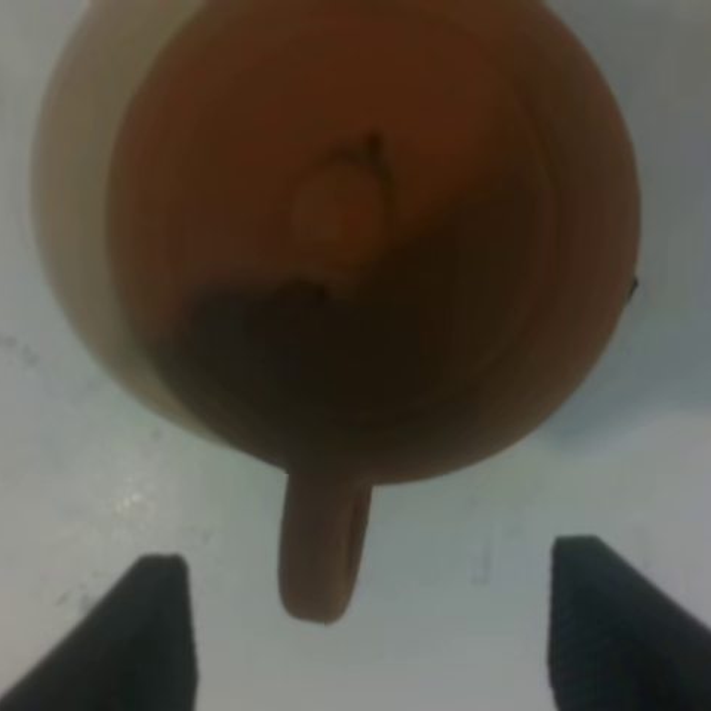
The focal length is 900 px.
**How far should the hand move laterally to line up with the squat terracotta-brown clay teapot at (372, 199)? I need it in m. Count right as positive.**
0.004

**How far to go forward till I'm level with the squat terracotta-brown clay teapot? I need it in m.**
0.023

